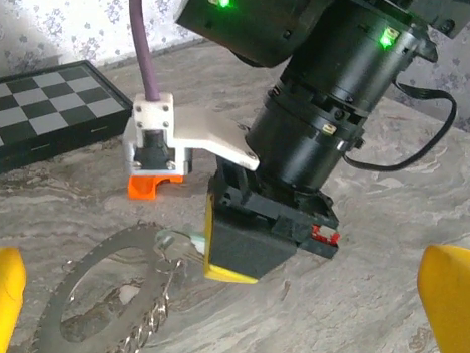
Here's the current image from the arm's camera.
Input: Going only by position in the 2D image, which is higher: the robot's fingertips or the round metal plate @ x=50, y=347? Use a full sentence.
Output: The robot's fingertips are higher in the 2D image.
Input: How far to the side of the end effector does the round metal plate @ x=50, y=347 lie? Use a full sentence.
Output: Lining my fingers up with the round metal plate @ x=50, y=347 takes a sideways move of 0.137 meters to the left.
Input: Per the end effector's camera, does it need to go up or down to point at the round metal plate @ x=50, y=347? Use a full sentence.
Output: Judging by the wrist camera, the tool tip reaches alignment with the round metal plate @ x=50, y=347 by moving down.
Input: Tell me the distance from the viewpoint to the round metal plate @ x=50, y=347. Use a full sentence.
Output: The distance between the lens and the round metal plate @ x=50, y=347 is 0.319 meters.
